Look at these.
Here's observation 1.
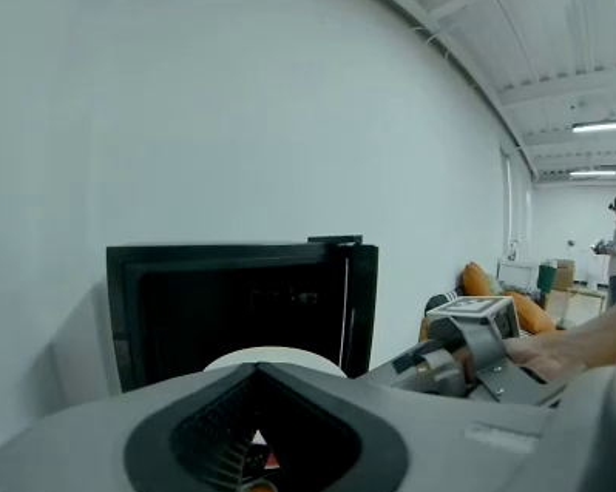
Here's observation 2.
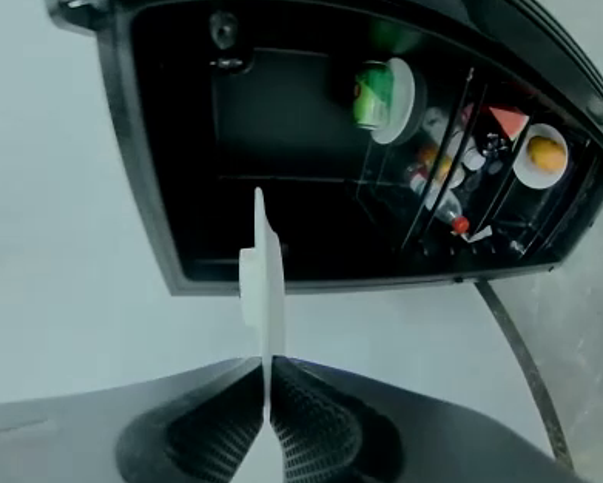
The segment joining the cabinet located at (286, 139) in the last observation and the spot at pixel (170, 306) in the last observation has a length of 50.7 centimetres.
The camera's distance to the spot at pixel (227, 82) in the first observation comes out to 65.5 centimetres.
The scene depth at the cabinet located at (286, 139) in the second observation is 49.8 centimetres.
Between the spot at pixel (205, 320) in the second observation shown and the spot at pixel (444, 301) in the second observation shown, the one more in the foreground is the spot at pixel (205, 320) in the second observation shown.
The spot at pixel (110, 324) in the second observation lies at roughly 47.5 centimetres from the camera.
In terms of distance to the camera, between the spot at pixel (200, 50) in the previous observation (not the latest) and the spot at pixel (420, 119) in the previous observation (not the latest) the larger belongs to the spot at pixel (420, 119) in the previous observation (not the latest).
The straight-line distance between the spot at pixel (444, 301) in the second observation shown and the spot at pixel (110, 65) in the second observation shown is 88.5 centimetres.
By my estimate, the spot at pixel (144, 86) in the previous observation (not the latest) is 49.6 centimetres from the camera.
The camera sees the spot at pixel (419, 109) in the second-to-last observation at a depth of 137.3 centimetres.
